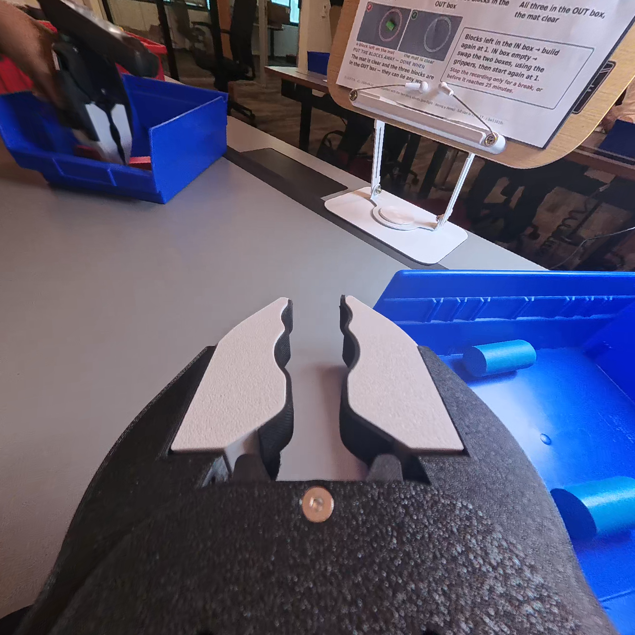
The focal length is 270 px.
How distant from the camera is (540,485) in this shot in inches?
2.20

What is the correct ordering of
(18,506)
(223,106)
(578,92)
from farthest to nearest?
(223,106) > (578,92) > (18,506)

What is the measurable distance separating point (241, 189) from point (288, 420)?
503mm

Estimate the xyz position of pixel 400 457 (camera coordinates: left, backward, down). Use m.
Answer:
(-0.019, -0.063, 0.033)

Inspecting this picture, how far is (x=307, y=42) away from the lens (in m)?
4.015

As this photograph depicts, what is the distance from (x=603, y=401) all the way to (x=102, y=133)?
0.687m

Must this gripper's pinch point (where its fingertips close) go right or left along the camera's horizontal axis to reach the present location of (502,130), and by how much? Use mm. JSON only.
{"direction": "right", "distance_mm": 202}

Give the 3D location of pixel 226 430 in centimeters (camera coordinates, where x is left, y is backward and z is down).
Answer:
(2.3, -6.7, 2.8)

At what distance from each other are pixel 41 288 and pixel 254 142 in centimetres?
57.4

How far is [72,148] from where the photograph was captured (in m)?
0.445

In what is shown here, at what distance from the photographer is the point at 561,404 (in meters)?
0.259

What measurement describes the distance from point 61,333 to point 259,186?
1.269 ft

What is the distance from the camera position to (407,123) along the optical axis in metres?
0.341

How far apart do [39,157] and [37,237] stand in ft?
0.423

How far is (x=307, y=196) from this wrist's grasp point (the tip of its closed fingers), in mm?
416

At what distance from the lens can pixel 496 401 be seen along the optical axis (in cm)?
25.3

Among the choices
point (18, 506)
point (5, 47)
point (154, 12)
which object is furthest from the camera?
point (154, 12)

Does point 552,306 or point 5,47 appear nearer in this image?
point 552,306

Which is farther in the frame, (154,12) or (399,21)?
(154,12)

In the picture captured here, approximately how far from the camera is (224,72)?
9.085 feet

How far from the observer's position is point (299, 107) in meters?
4.222

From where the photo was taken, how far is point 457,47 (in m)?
0.297

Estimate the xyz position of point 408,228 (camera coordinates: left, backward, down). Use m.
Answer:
(-0.154, -0.449, -0.151)

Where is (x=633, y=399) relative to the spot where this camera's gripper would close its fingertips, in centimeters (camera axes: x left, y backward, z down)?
(-32.5, -12.9, 9.3)

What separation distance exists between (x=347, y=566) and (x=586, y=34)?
0.432 metres

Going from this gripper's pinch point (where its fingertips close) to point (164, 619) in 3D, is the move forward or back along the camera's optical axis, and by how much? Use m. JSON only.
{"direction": "back", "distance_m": 0.107}

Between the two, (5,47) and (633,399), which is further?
(5,47)
